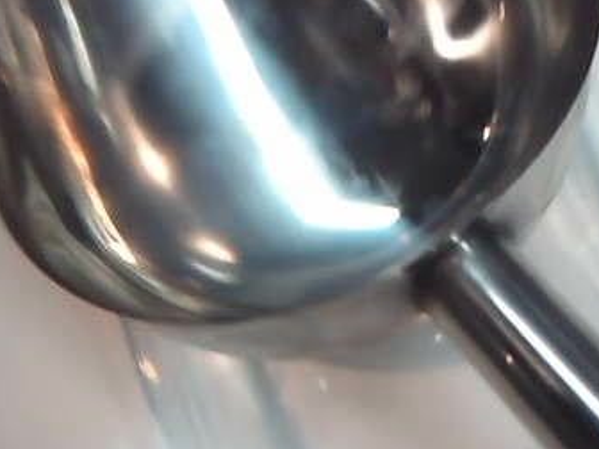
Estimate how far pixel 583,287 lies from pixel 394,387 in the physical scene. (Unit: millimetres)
49 mm
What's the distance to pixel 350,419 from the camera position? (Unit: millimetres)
189 mm
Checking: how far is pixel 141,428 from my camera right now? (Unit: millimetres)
200 mm
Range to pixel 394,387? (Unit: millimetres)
188 mm
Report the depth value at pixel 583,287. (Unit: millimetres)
183 mm
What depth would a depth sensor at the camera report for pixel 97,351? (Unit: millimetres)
205 mm
